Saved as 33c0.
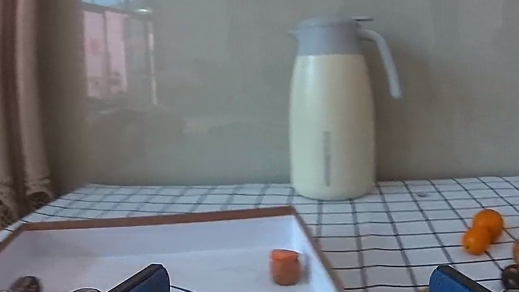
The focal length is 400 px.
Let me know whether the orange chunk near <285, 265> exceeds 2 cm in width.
yes
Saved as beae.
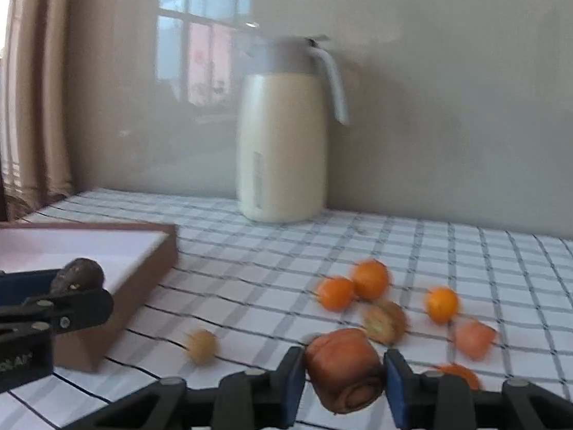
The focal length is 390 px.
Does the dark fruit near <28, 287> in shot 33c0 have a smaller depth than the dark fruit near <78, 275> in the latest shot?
no
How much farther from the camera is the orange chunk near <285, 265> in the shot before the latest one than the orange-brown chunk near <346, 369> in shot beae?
23.3 cm
